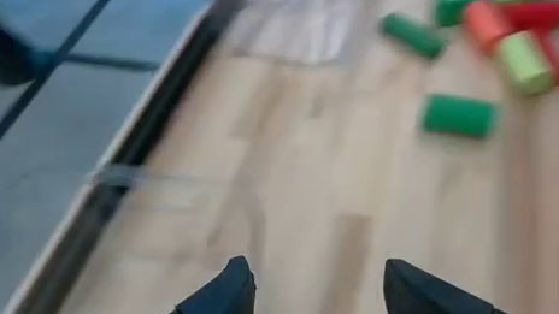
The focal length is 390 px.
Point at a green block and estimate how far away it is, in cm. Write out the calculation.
Location: (518, 52)
Endpoints: (509, 35), (541, 93)
Apparent size = sqrt((541 - 509)^2 + (93 - 35)^2) = 66 px
Actual size ≈ 6.7 cm
Depth = focal length * actual size / apparent size = 390 * 6.7 / 66 = 39.6 cm
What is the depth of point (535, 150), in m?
0.347
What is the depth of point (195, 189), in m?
0.364
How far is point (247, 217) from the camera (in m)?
0.343
